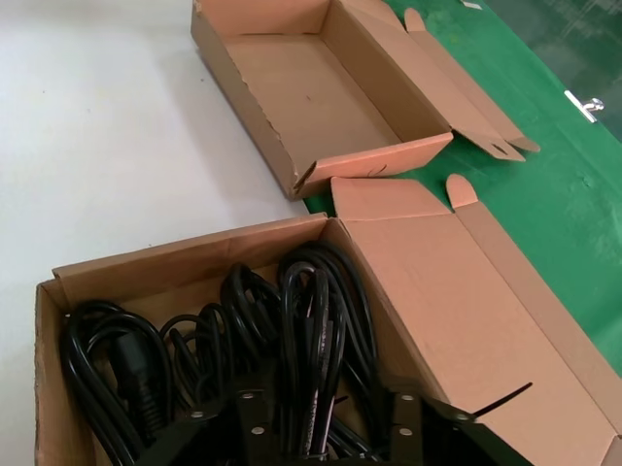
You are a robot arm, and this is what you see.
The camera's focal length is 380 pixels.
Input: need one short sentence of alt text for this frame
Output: Two open cardboard boxes on a white and green surface, one empty and one holding coiled black cables.
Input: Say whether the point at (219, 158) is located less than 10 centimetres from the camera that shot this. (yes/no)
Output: No.
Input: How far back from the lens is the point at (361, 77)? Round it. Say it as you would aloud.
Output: Forty-six centimetres.
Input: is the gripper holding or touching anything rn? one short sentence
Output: The gripper is right over the bundled black cables at the bottom of the frame, but I can't tell if it's actually gripping them.
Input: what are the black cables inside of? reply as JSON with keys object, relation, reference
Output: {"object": "black cables", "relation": "in", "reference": "open cardboard box"}
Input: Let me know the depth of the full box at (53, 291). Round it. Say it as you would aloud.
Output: Twenty centimetres.
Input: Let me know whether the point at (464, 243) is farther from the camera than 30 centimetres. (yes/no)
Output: Yes.
